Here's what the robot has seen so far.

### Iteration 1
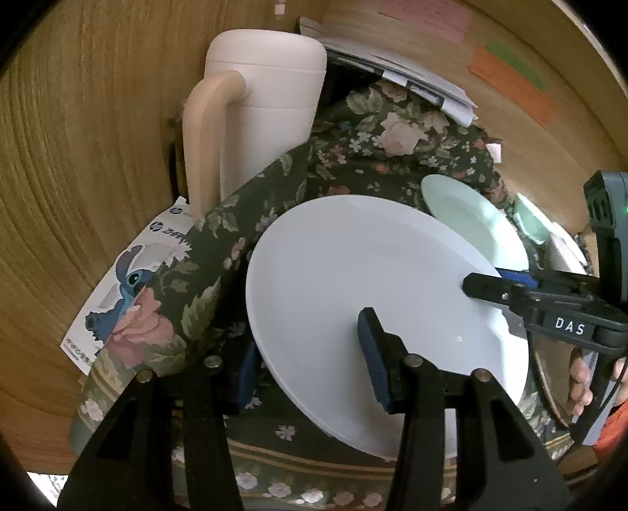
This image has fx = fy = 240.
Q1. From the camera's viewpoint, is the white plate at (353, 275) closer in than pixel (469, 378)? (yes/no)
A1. No

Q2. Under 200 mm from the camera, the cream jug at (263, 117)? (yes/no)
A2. Yes


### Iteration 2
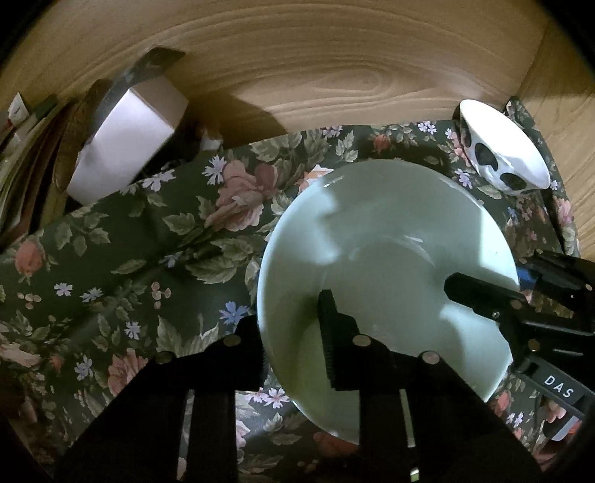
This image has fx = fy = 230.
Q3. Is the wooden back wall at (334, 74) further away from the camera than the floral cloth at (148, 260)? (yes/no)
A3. Yes

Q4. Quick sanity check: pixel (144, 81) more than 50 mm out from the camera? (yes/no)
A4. Yes

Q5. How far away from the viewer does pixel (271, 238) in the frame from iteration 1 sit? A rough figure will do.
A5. 133 mm

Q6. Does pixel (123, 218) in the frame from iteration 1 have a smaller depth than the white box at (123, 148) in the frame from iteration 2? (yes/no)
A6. No


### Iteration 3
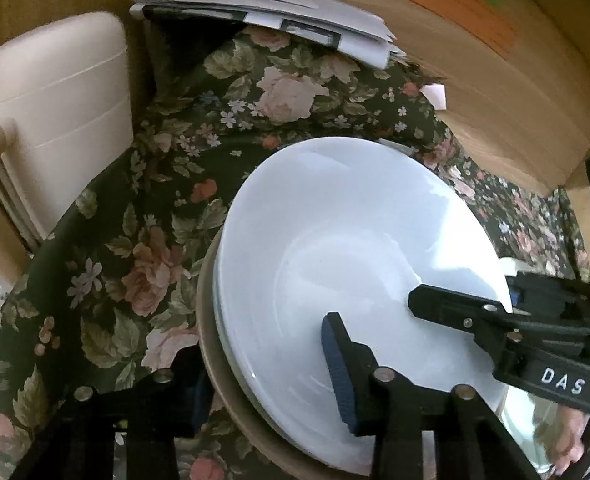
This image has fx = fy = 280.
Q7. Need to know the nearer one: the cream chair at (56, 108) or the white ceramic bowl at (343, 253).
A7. The cream chair

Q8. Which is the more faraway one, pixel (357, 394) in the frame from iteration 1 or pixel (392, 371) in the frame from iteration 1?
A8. Pixel (357, 394) in the frame from iteration 1

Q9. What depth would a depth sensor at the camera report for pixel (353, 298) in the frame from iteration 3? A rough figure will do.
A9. 136 mm


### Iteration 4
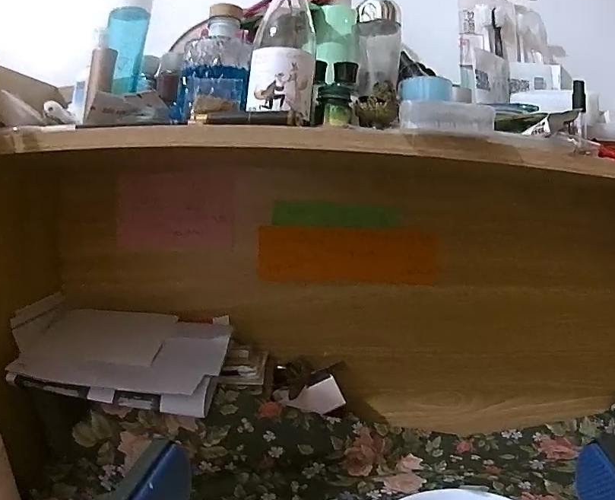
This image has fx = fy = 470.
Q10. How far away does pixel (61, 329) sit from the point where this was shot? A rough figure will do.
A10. 464 mm

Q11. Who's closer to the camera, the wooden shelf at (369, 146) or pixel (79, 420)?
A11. The wooden shelf at (369, 146)

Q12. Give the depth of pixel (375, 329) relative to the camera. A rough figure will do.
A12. 547 mm

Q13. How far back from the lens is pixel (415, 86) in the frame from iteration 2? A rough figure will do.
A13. 167 mm

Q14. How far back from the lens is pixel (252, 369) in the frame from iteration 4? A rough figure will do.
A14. 455 mm

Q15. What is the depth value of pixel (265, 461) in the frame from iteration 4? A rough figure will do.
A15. 428 mm

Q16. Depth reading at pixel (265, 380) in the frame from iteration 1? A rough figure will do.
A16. 115 mm

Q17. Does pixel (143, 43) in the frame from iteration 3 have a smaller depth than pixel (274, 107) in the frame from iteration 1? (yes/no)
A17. No

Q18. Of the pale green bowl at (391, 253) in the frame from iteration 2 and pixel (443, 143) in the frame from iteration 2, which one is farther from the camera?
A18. Pixel (443, 143) in the frame from iteration 2

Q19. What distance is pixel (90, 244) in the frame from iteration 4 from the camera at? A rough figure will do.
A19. 536 mm

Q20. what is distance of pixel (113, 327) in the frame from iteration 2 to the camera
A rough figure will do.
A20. 116 mm

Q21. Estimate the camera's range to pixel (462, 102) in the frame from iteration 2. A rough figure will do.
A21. 177 mm

